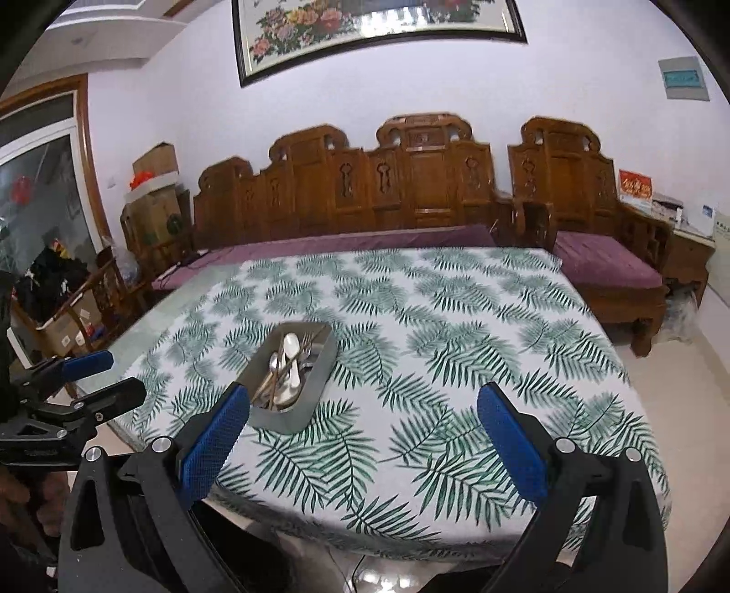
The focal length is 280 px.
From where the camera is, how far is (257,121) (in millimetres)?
1477

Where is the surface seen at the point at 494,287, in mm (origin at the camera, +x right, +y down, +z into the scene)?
(317, -50, 628)

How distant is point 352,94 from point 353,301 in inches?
53.61

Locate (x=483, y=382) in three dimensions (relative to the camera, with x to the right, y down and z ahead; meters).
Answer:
(0.185, 0.115, 0.395)

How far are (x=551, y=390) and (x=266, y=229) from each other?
178.2cm

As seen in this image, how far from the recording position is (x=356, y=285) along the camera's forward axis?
0.739m

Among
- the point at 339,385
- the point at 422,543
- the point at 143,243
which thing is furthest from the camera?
the point at 143,243

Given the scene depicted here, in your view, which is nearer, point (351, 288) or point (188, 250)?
point (351, 288)

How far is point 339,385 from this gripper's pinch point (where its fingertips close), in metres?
0.328

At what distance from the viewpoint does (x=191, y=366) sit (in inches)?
20.84

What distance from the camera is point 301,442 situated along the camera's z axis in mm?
354

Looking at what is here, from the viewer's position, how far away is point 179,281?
1.404 m

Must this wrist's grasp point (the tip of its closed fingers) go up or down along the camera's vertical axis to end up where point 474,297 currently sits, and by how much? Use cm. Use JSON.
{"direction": "up", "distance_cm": 6.1}

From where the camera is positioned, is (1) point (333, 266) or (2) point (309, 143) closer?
(1) point (333, 266)

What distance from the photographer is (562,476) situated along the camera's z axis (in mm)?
54

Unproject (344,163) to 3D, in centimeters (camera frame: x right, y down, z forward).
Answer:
(-11.0, -83.7, 147.2)

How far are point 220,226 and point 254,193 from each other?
1.296ft

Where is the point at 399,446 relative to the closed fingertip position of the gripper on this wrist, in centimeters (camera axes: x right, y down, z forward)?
(4.5, 14.2, 20.0)

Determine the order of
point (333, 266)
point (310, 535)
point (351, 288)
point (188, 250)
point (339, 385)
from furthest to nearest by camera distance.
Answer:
point (188, 250), point (333, 266), point (351, 288), point (339, 385), point (310, 535)

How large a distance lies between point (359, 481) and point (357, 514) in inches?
1.78

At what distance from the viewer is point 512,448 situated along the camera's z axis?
0.268 ft

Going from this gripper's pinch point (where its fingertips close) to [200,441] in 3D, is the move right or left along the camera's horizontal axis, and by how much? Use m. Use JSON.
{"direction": "left", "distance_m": 0.055}

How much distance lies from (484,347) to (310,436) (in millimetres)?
325

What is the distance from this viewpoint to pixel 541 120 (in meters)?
1.038

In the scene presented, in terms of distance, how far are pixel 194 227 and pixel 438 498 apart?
2.363 metres

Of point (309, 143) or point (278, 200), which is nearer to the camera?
point (309, 143)

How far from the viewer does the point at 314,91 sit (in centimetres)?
131.1
